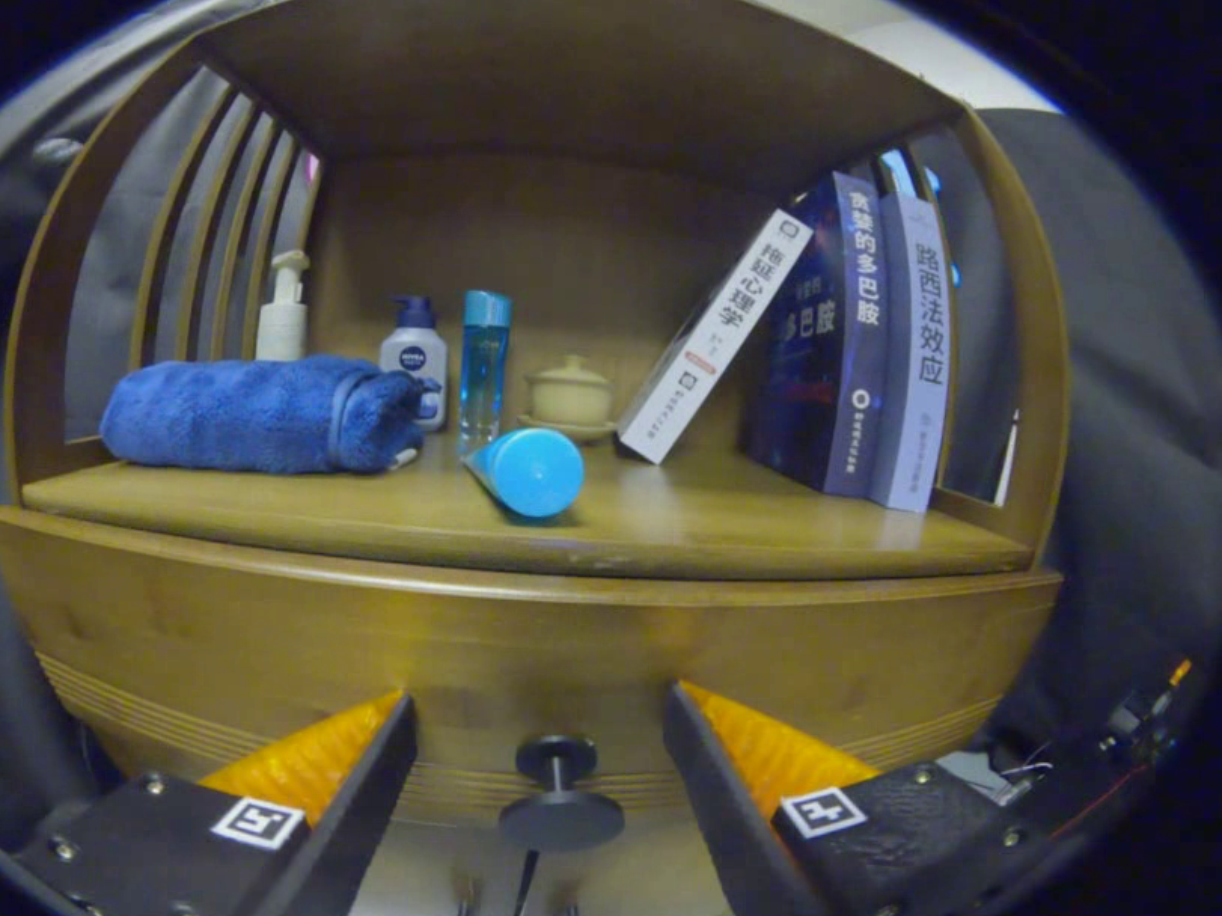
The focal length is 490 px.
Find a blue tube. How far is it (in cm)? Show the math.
Location: (526, 470)
Edges: (495, 499), (574, 443)
Size in the image = sqrt((574 - 495)^2 + (499 - 443)^2) = 97 px
Physical size: about 3.4 cm
Depth = focal length * physical size / size in the image = 490 * 3.4 / 97 = 17.2 cm
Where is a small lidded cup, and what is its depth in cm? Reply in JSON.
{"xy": [570, 393], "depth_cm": 38.7}
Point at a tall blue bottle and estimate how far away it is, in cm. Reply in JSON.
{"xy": [482, 360], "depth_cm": 40.0}
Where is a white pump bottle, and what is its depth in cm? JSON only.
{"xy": [282, 309], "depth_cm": 36.1}
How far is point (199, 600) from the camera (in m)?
0.133
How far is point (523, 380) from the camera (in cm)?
48.4
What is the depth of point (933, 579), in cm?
16.4
